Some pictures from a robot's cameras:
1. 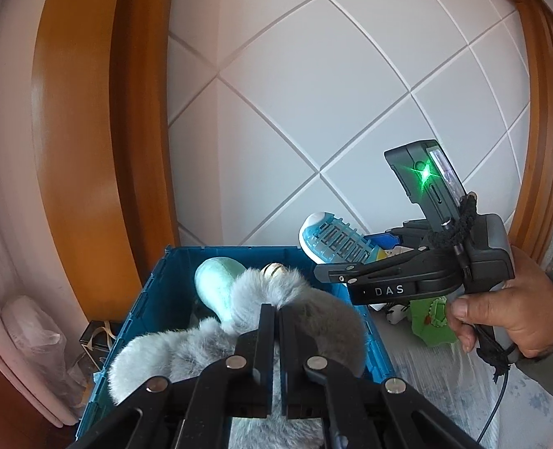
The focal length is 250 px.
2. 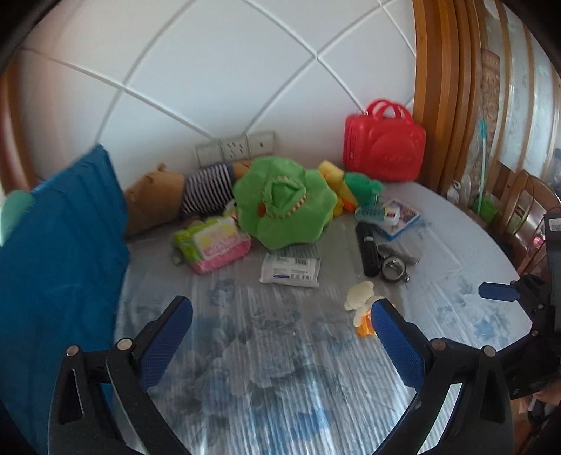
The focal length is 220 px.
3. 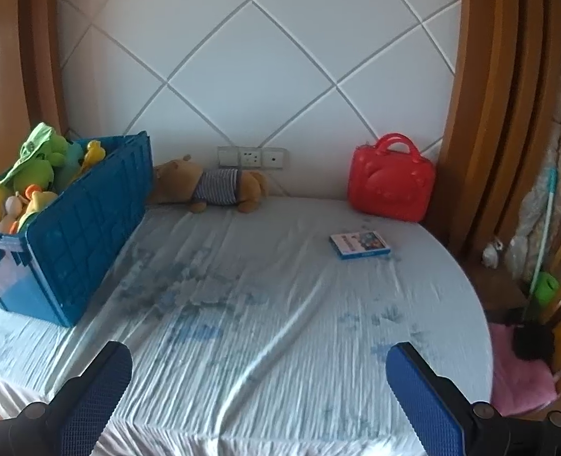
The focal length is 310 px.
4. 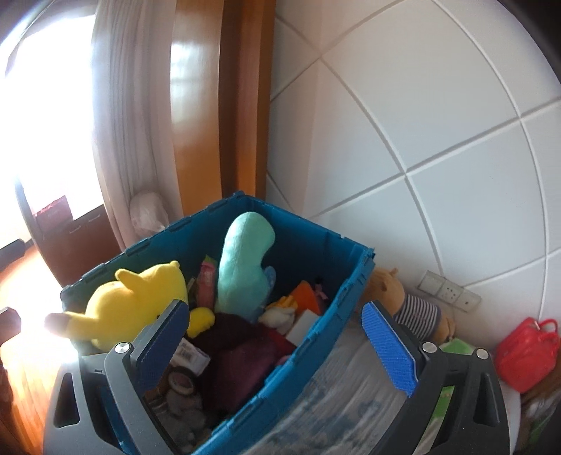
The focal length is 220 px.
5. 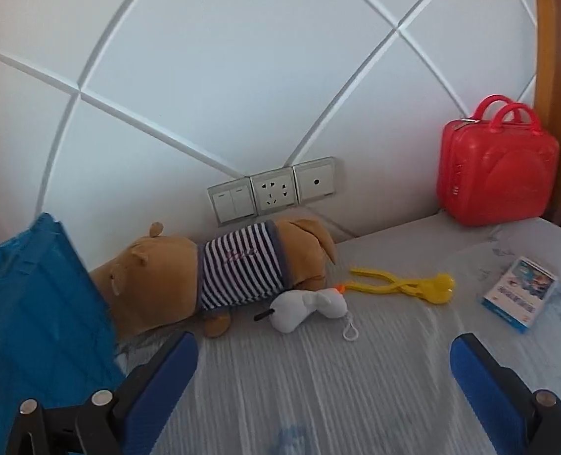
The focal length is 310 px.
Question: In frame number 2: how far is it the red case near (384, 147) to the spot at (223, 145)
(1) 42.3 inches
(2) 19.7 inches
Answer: (2)

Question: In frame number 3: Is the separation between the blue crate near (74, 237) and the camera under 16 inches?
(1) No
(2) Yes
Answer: (1)

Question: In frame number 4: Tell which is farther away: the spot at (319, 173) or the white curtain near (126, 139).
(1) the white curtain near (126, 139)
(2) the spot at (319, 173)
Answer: (1)

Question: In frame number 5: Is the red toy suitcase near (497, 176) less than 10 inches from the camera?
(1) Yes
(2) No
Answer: (2)

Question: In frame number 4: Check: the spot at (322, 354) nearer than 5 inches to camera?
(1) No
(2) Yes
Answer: (1)

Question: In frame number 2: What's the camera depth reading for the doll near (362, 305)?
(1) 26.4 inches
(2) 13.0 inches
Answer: (2)

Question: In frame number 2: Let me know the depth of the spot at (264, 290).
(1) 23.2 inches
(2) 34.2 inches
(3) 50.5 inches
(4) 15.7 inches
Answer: (4)

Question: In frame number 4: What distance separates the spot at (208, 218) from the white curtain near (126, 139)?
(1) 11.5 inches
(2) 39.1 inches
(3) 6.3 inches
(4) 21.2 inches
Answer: (2)

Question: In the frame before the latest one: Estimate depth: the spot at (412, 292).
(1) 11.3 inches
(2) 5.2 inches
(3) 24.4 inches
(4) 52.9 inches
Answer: (3)

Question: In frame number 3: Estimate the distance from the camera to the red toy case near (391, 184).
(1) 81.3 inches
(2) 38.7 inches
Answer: (2)

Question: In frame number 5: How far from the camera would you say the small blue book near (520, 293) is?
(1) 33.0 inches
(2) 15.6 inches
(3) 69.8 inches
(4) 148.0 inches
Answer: (2)

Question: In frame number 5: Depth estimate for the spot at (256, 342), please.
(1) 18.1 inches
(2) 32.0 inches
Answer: (1)

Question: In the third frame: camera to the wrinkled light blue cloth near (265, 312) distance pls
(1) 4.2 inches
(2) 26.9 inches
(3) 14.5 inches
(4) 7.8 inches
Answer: (2)

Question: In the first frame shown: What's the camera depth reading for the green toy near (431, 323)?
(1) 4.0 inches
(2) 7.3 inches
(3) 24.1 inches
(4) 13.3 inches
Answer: (3)

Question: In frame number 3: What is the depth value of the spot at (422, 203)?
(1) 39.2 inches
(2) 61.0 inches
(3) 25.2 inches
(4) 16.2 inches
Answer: (1)

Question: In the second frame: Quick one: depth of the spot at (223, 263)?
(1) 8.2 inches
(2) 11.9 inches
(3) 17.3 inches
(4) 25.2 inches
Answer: (3)

